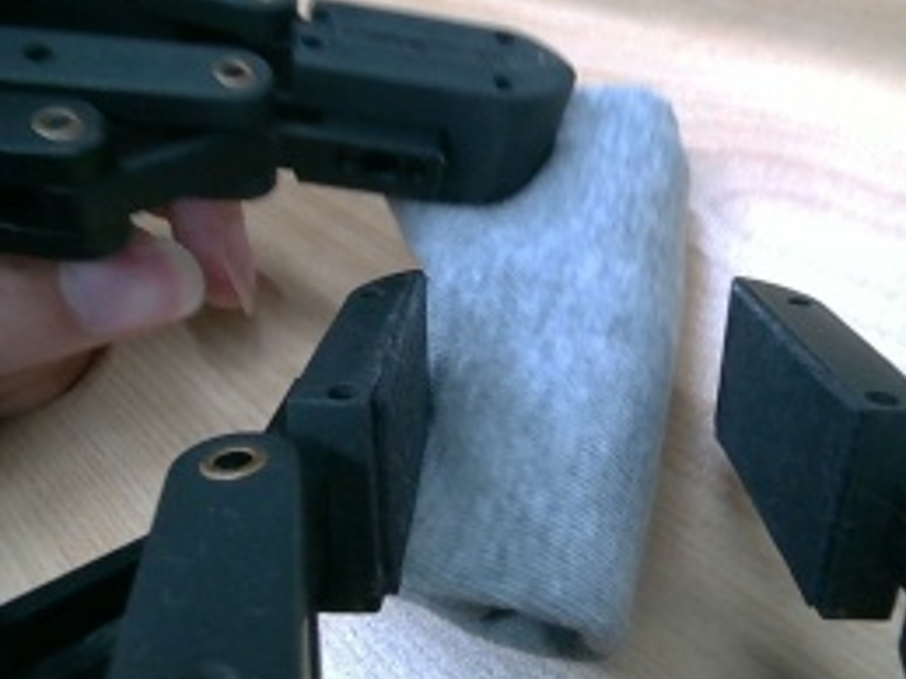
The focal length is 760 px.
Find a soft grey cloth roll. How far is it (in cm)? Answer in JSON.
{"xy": [554, 365], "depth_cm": 8.9}
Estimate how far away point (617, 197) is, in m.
0.10
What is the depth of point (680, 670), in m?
0.10
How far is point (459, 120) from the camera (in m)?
0.11
